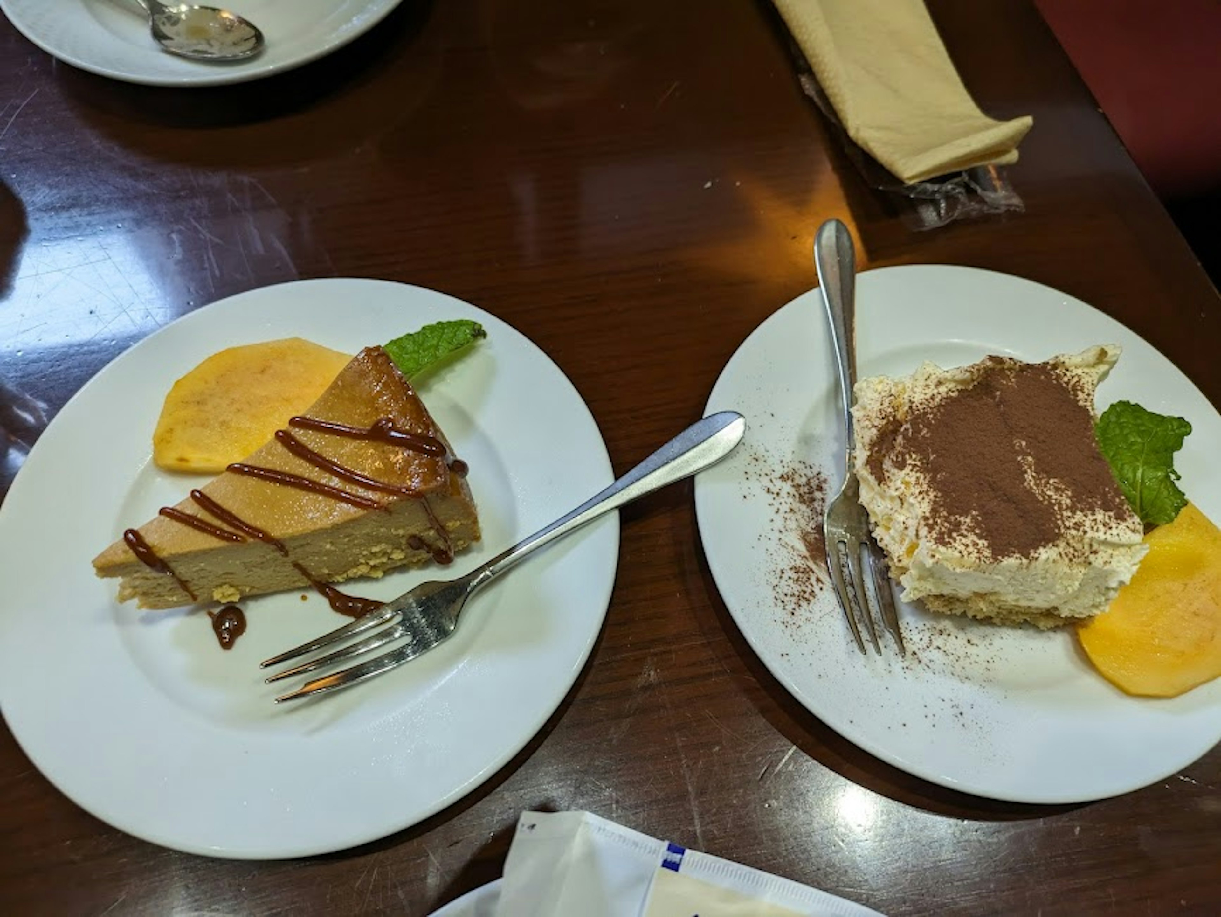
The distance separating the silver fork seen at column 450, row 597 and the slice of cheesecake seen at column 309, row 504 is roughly 53 mm.
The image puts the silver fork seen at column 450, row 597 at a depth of 371 mm.
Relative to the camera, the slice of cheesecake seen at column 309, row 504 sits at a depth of 373 mm.
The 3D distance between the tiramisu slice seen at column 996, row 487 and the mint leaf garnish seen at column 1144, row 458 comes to 56 mm.
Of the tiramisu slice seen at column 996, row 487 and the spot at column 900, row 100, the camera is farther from the spot at column 900, row 100.
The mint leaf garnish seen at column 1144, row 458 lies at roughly 384 mm from the camera.
